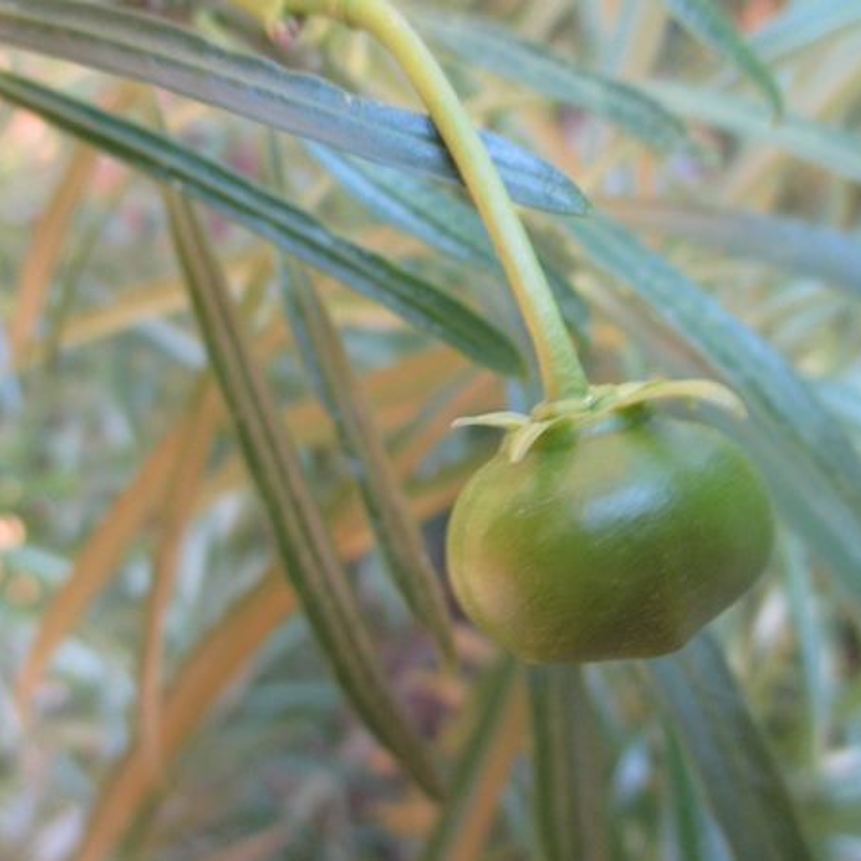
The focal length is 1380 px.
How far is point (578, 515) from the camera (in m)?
0.130
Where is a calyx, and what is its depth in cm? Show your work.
Pixel: (597, 410)
Edge pixels: (452, 425), (731, 391)
Apparent span = √((731 − 452)² + (425 − 391)²) = 281 px
Actual span ≈ 2.8 cm
Depth = focal length × actual span ÷ apparent span = 1380 × 2.8 ÷ 281 = 13.8 cm
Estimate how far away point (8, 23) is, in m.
0.183
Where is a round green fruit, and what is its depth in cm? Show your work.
Pixel: (609, 538)
Edge pixels: (452, 576), (766, 500)
Apparent span = √((766 − 452)² + (576 − 500)²) = 323 px
Actual span ≈ 3.1 cm
Depth = focal length × actual span ÷ apparent span = 1380 × 3.1 ÷ 323 = 13.2 cm
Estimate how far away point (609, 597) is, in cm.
13.2
